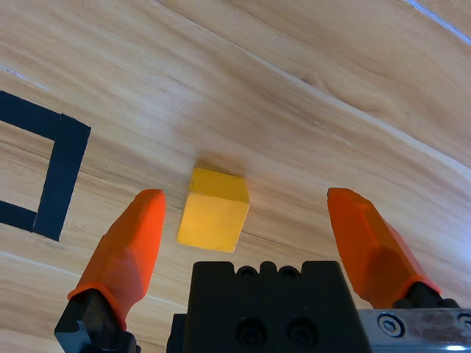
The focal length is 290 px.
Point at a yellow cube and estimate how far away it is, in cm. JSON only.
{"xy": [216, 207], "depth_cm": 17.6}
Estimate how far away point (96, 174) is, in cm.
20.6
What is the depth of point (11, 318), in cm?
26.0
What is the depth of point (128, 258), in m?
0.099
